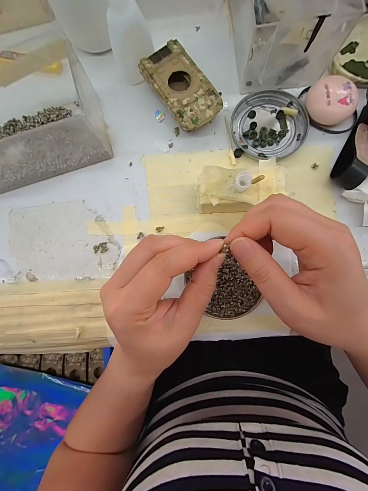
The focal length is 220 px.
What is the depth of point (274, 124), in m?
0.235
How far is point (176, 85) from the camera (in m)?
0.231
